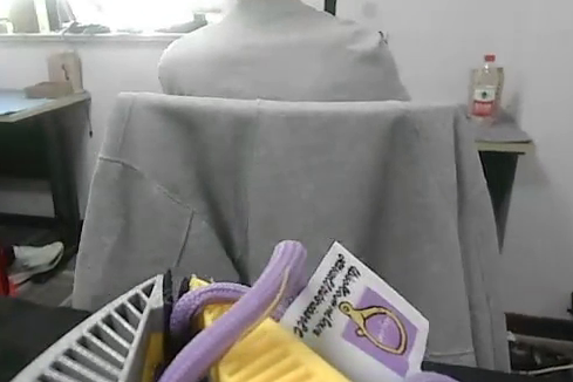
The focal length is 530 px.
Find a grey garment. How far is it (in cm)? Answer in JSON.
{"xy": [278, 190], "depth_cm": 69.3}
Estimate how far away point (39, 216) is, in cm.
266.0
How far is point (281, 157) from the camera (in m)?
0.679
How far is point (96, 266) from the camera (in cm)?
74.7
